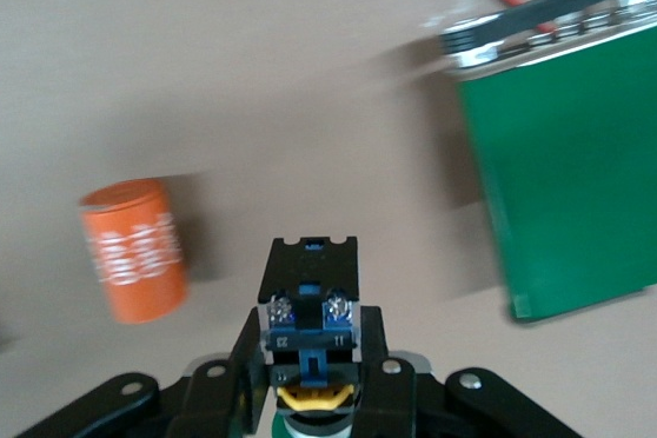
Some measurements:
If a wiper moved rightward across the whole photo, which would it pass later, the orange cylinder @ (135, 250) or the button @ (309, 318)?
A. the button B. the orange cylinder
A.

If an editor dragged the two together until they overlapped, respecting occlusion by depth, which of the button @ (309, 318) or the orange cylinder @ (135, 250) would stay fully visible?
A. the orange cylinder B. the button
B.

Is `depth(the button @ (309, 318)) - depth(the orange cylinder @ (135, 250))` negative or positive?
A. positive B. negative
B.

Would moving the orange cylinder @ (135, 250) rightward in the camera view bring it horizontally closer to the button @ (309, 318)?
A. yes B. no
A.

